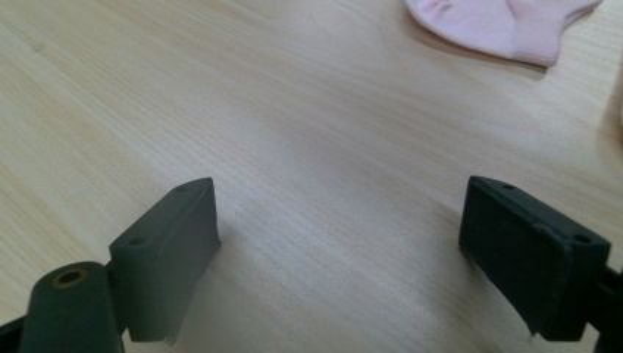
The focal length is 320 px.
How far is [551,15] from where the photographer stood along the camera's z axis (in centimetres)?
15.6

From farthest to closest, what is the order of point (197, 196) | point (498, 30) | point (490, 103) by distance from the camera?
point (498, 30)
point (490, 103)
point (197, 196)

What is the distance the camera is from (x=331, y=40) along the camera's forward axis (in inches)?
5.90

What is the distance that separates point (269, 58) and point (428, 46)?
0.240ft

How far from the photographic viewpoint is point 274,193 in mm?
112

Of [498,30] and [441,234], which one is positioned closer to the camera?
[441,234]

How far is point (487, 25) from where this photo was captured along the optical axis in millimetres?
153

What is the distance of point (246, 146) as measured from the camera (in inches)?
4.79

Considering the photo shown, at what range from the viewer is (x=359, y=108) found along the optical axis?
0.130 m

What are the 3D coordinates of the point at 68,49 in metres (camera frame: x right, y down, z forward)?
(-0.115, -0.060, 0.150)

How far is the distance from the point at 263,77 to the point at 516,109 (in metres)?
0.105

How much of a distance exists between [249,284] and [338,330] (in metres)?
0.030

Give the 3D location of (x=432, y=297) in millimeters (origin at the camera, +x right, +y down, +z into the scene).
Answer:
(36, 36, 94)

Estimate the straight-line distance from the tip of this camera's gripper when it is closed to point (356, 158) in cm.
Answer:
1.7

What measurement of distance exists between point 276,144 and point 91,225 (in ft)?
0.226

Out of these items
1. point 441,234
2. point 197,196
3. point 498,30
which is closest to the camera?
point 197,196

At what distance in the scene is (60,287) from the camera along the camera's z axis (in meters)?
0.054

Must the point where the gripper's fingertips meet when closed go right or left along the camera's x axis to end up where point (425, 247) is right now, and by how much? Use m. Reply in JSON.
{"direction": "right", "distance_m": 0.028}

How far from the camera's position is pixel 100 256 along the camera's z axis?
102 millimetres

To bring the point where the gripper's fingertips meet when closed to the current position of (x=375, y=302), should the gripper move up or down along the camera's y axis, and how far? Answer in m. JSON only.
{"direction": "down", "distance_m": 0.031}

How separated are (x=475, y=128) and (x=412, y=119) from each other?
24 mm

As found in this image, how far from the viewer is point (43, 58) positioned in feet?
0.483

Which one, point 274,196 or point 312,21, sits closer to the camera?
point 274,196

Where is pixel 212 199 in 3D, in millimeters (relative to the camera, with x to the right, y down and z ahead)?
(-26, 6, 86)

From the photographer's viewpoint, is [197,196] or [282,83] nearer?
[197,196]

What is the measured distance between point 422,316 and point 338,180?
0.165 ft

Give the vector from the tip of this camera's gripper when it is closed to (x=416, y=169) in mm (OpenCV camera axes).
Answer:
(29, -9, 3)
